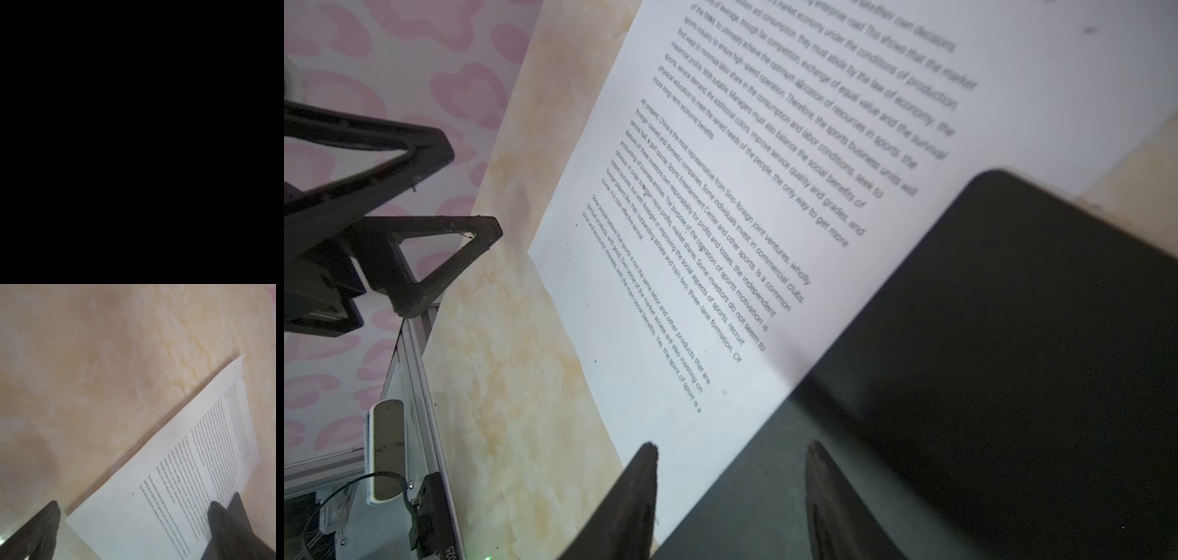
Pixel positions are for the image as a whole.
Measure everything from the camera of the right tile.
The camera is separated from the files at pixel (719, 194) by 14.7 centimetres.
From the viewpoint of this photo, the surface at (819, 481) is 7.7 centimetres away.
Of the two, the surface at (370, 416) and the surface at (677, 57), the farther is the surface at (370, 416).
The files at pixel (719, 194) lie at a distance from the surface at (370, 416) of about 50.3 centimetres.
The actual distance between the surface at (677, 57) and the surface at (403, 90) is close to 32.2 centimetres.
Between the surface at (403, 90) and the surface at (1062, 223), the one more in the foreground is the surface at (1062, 223).
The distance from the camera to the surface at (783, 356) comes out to 12.5 centimetres.
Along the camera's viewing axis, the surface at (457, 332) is 32.1 centimetres out.
